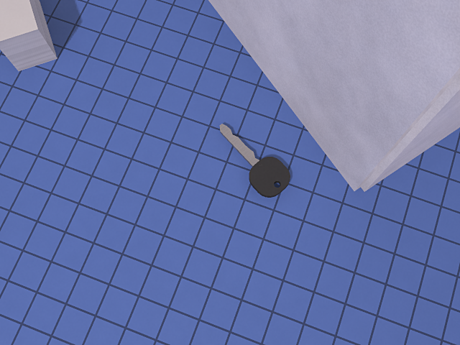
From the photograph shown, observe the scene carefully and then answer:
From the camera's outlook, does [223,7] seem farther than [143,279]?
Yes

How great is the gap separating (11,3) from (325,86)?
0.19 m

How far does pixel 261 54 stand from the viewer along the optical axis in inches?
12.06

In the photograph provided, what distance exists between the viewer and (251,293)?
28.2 cm

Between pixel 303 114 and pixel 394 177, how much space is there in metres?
0.07

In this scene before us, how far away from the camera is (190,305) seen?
0.919ft

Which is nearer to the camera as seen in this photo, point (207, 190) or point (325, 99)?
point (325, 99)

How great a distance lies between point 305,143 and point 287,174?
2.4 centimetres

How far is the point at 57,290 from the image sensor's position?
283 millimetres

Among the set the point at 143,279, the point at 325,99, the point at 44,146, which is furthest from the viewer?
the point at 44,146

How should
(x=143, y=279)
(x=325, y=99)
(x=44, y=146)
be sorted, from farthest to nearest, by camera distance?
(x=44, y=146), (x=143, y=279), (x=325, y=99)

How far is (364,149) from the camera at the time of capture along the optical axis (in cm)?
25.3

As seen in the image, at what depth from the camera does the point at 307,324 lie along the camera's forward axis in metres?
0.28

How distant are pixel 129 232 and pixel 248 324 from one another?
8.4 centimetres

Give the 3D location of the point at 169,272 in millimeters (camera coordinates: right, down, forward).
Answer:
(-33, 56, 285)

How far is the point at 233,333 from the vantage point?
276 mm

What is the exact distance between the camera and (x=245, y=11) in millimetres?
290

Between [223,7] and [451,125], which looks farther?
[223,7]

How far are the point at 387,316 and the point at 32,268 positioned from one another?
0.646 feet

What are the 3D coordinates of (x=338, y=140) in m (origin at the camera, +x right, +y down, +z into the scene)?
(0.058, -0.017, 0.275)

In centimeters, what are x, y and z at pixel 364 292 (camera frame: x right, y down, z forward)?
(7.4, 6.6, 28.1)

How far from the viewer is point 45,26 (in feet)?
1.06

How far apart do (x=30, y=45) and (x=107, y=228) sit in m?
0.12
